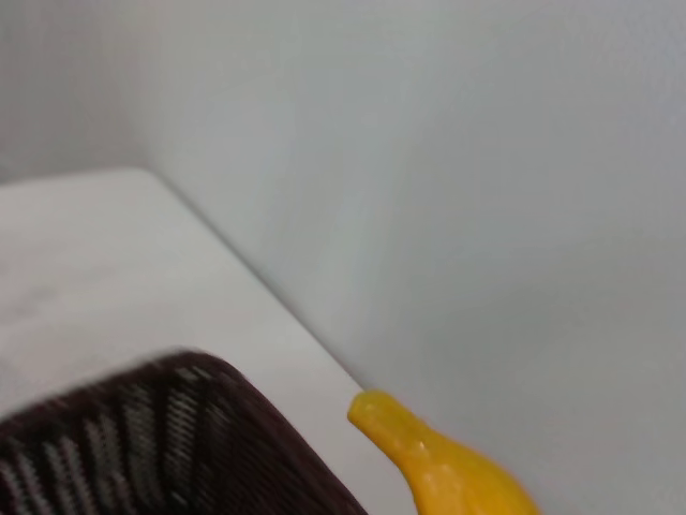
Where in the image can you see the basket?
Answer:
column 161, row 440
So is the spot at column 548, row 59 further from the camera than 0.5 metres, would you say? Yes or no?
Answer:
No
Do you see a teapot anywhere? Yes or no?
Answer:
No
